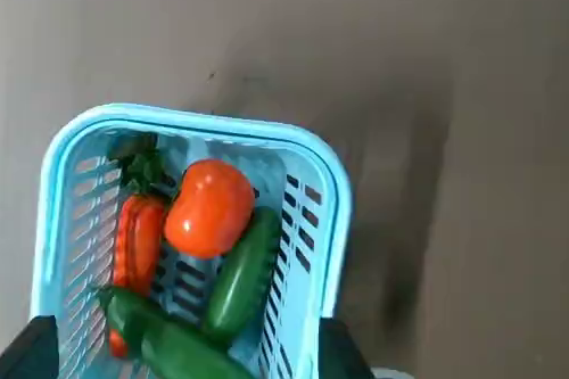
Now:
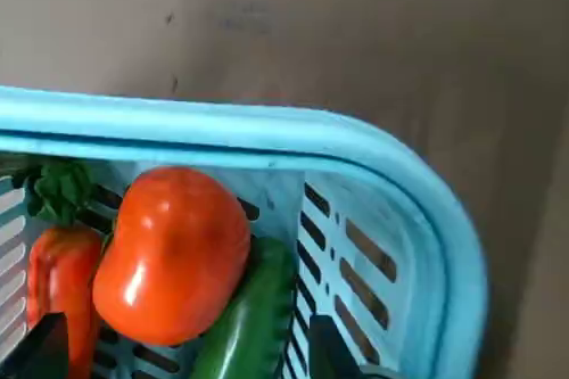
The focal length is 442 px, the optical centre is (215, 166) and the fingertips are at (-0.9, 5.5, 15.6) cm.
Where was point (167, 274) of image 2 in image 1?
[208, 213]
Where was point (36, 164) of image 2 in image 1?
[132, 154]
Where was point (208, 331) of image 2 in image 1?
[227, 255]
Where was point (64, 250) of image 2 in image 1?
[143, 206]
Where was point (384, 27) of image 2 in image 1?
[337, 84]
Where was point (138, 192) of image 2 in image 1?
[193, 170]
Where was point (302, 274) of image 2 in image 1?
[283, 227]
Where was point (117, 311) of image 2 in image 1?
[178, 233]
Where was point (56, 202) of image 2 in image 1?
[139, 178]
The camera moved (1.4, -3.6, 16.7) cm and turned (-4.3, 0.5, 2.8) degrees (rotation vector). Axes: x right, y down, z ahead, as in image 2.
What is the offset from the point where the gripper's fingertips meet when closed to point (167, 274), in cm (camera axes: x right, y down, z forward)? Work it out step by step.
Same point in image 1: (208, 213)
Lens distortion: small
Without the rotation = (208, 213) rotated by (4.3, -0.5, -2.8) degrees = (206, 180)
Shift in y = 180 - 274 = -94 px
Pixels from centre = 180 - 166 = 14 px
Depth = (focal length · move down - pixels from centre · move ahead) / shift = (442 · (-3.6) - 14 · 16.7) / (-94) = (-1591.2 - 233.8) / (-94) = -1825 / (-94) = 19.4 cm
Right of the camera = (x - centre x) · depth / focal length = (167 - 215) · 19.4 / 442 = -2.1 cm
Down from the camera = (y - centre y) · depth / focal length = (274 - 166) · 19.4 / 442 = 4.7 cm
Offset = (right, down, depth) - fingertips = (-2.1, 4.7, 19.4) - (-0.9, 5.5, 15.6) = (-1.2, -0.8, 3.8) cm
Between the fingers? no
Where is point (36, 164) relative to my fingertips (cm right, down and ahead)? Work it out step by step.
Same point in image 1: (132, 154)
Lens distortion: small
Without the rotation = (132, 154) rotated by (4.3, -0.5, -2.8) degrees = (126, 125)
Shift in x = 126 - 36 = 90 px
Pixels from centre = 126 - 215 = -89 px
Depth = (focal length · move right - pixels from centre · move ahead) / shift = (442 · 1.4 - (-89) · 16.7) / 90 = (618.8 - (-1486.3)) / 90 = 2105.1 / 90 = 23.4 cm
Right of the camera = (x - centre x) · depth / focal length = (36 - 215) · 23.4 / 442 = -9.5 cm
Down from the camera = (y - centre y) · depth / focal length = (164 - 166) · 23.4 / 442 = -0.1 cm
Offset = (right, down, depth) - fingertips = (-9.5, -0.1, 23.4) - (-0.9, 5.5, 15.6) = (-8.6, -5.6, 7.8) cm
Between the fingers? no
